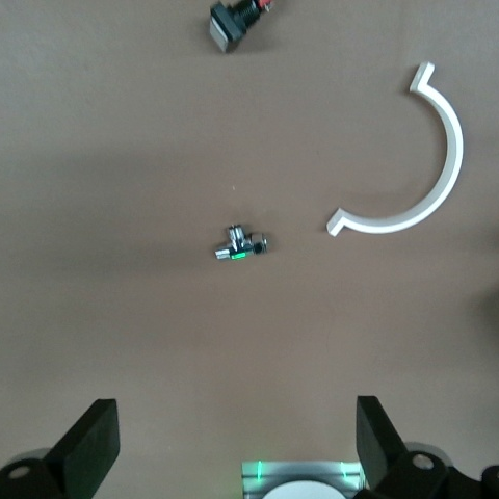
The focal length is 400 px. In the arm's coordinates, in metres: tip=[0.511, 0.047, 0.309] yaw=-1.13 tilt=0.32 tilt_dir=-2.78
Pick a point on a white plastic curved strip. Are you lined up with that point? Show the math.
White plastic curved strip: pixel (343, 218)
Where the gripper would land: (261, 198)
Error right in the image ≈ 0.090 m
Error up in the image ≈ -0.019 m
Image right, in the arm's axes = (cos(yaw), sin(yaw)) = (cos(-1.13), sin(-1.13)) = (0.427, -0.904)
Image up, in the arm's axes = (-sin(yaw), cos(yaw)) = (0.904, 0.427)
Move = error right × image right + error up × image up = 0.090 × (0.427, -0.904) + (-0.019) × (0.904, 0.427) = (0.021, -0.089) m
Target = tip + move = (0.511, 0.047) + (0.021, -0.089) = (0.532, -0.042) m
Distance to move = √(0.021² + (-0.089)²) = 0.091 m
Lined up (within 0.02 m)? 0.091 ≥ 0.02, so no
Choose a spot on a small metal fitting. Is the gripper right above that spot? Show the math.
Small metal fitting: pixel (242, 244)
Where the gripper would land: (261, 198)
Error right in the image ≈ -0.022 m
Error up in the image ≈ -0.049 m
Image right, in the arm's axes = (cos(yaw), sin(yaw)) = (cos(-1.13), sin(-1.13)) = (0.427, -0.904)
Image up, in the arm's axes = (-sin(yaw), cos(yaw)) = (0.904, 0.427)
Move = error right × image right + error up × image up = -0.022 × (0.427, -0.904) + (-0.049) × (0.904, 0.427) = (-0.054, -0.001) m
Target = tip + move = (0.511, 0.047) + (-0.054, -0.001) = (0.457, 0.046) m
Distance to move = √((-0.054)² + (-0.001)²) = 0.054 m
Lined up (within 0.02 m)? 0.054 ≥ 0.02, so no
